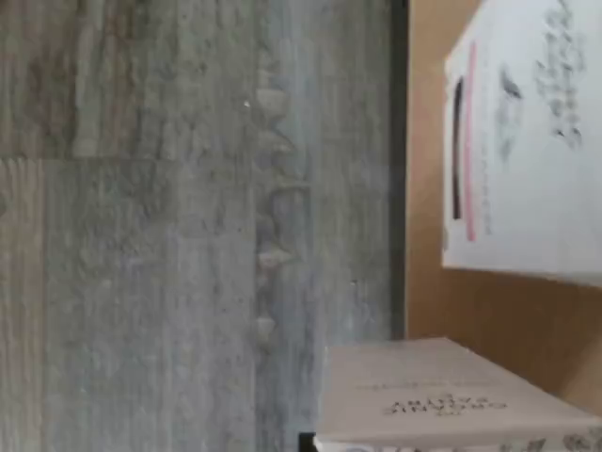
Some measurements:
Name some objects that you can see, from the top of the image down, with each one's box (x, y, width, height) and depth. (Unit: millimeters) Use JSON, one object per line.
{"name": "white box", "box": [443, 0, 159, 284], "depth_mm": 198}
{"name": "brown cardboard box", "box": [405, 0, 197, 413], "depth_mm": 319}

